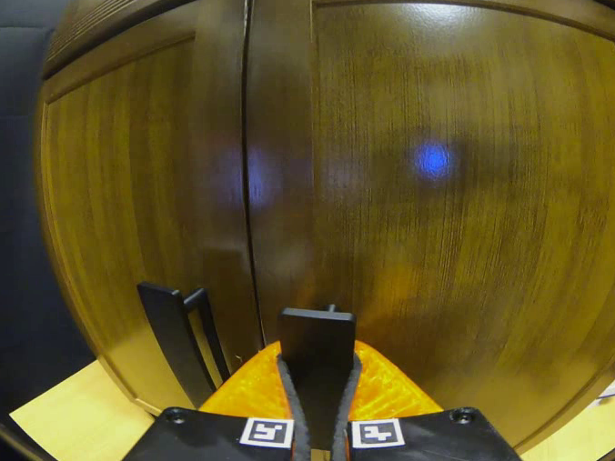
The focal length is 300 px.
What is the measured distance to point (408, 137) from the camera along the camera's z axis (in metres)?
0.103

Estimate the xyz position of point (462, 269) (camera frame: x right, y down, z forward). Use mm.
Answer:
(66, 20, 112)

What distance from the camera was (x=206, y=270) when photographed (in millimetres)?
155

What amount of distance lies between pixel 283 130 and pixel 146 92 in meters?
0.096

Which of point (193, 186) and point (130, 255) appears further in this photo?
point (130, 255)

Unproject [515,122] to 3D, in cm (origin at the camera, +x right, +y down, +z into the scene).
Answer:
(8.2, -4.8, 8.7)

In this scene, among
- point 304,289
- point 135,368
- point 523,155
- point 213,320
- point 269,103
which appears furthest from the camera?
point 135,368

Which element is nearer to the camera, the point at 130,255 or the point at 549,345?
the point at 549,345

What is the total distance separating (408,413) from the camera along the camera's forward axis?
71mm

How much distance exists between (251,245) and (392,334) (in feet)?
0.281

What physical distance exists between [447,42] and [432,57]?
0.038ft

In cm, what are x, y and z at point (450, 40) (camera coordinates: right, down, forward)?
(5.7, -8.7, 8.3)

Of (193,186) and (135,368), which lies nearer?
(193,186)

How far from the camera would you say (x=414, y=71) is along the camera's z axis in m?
0.093

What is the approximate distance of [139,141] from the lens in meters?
0.145

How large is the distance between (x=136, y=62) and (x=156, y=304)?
0.536 ft

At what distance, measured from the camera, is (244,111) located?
0.118m

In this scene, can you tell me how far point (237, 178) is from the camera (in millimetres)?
130

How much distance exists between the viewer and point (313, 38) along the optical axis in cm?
9.9

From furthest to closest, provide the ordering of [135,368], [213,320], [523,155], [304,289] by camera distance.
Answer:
[135,368] > [213,320] > [304,289] > [523,155]

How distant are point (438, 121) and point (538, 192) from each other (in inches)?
2.14

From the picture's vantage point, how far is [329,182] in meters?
0.118

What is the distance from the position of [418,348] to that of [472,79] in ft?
0.472
